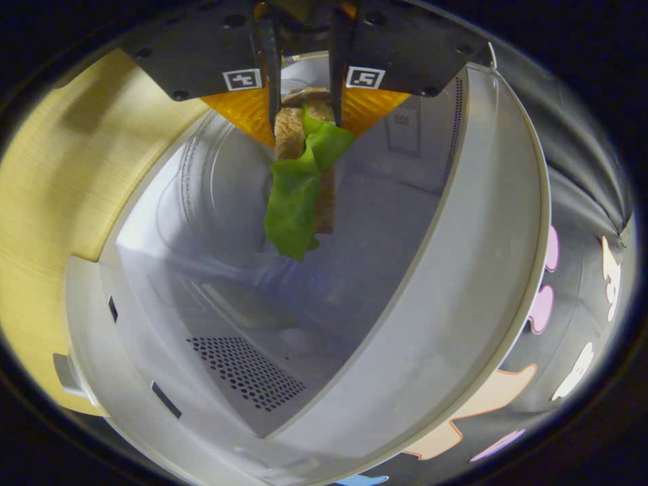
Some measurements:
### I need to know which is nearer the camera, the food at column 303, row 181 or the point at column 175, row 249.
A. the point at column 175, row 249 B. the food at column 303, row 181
B

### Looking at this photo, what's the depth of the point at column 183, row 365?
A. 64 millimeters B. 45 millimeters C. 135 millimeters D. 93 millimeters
A

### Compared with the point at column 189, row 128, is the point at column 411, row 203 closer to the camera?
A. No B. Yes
A

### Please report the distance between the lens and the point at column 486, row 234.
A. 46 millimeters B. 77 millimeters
A

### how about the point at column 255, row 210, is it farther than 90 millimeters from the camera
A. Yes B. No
A

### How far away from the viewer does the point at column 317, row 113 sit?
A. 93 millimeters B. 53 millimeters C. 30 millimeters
A

